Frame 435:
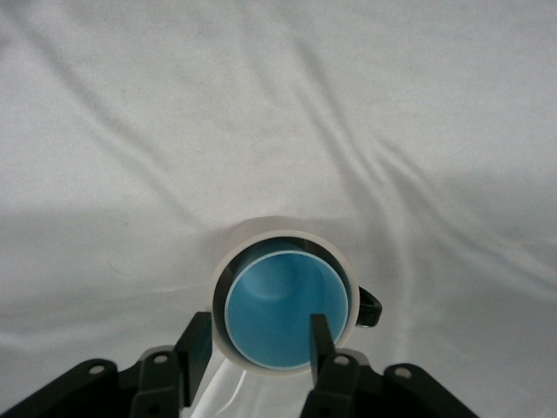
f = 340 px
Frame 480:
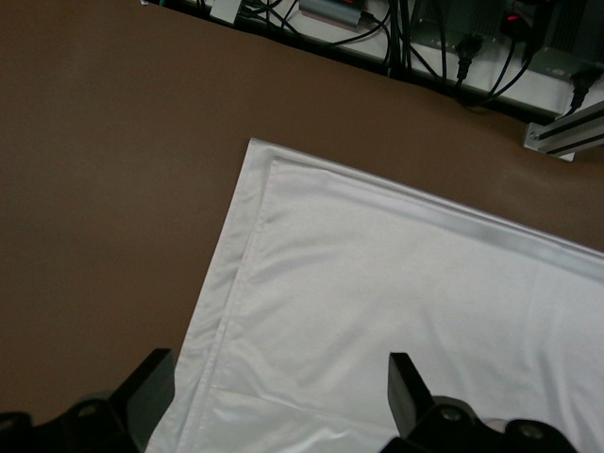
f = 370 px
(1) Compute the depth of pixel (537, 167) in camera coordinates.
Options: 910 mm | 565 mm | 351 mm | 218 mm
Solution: 565 mm
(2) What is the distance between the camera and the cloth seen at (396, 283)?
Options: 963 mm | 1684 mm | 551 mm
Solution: 551 mm
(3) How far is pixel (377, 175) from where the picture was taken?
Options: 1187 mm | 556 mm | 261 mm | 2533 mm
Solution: 556 mm
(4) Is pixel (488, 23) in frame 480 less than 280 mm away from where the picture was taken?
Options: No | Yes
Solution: No
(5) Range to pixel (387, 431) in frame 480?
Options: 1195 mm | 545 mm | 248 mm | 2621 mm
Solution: 545 mm
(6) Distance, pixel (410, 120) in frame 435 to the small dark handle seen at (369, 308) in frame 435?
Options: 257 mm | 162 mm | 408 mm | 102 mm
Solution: 162 mm
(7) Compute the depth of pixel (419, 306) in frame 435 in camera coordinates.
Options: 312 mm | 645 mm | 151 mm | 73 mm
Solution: 312 mm
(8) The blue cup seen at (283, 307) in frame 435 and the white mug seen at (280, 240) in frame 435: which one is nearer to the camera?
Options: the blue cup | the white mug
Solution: the white mug
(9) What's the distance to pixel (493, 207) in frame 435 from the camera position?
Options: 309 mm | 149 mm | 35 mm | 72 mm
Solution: 309 mm
